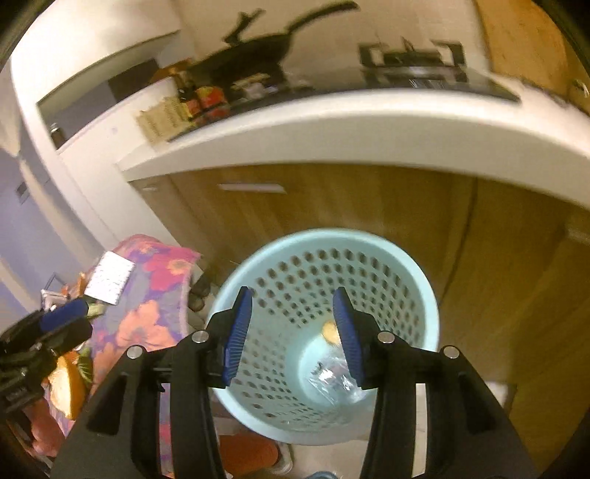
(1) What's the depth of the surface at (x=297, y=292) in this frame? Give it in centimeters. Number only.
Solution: 38.3
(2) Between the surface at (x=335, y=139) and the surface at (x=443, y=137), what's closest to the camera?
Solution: surface at (x=443, y=137)
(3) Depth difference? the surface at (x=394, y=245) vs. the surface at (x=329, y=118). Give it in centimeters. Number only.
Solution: 8.1
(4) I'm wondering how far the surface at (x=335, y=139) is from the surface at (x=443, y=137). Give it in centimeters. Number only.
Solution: 9.9
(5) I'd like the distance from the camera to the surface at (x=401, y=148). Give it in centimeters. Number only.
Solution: 16.6
